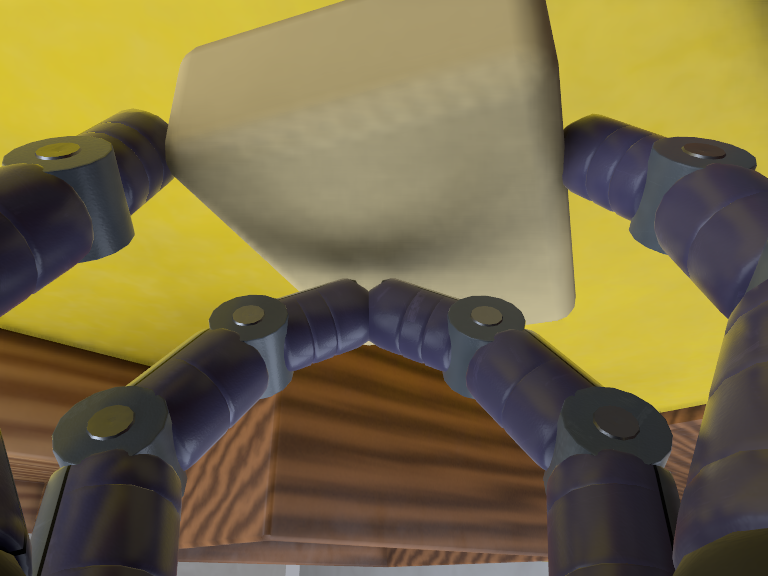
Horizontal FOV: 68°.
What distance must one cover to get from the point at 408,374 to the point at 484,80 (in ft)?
2.809

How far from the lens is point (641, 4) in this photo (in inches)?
15.29

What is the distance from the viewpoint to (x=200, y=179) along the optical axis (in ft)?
0.428

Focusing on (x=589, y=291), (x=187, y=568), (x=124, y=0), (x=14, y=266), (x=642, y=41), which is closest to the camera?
(x=14, y=266)

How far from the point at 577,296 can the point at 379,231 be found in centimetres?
68.2

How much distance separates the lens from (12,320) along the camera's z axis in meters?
0.836

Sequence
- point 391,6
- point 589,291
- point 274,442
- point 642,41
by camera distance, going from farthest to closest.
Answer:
1. point 589,291
2. point 274,442
3. point 642,41
4. point 391,6

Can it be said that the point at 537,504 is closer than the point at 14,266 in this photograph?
No

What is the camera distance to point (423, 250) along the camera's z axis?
161 mm

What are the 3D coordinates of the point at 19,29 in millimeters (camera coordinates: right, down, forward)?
(-257, -182, 402)

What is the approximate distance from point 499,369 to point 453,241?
0.042m

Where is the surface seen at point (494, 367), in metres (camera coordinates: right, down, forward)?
(0.025, 0.018, 0.130)

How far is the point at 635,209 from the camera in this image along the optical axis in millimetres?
123

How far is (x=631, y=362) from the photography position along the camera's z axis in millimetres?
1011

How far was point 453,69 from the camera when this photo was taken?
110mm

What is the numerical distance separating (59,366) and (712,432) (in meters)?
1.003

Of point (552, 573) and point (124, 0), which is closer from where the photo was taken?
point (552, 573)

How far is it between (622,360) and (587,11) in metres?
0.741

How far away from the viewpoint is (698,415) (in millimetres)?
1248

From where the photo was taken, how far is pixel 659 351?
3.163ft

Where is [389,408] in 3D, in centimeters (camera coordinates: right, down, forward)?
(0.9, 18.7, 88.4)

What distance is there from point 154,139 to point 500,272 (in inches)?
4.03

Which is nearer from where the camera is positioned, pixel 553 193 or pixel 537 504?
pixel 553 193
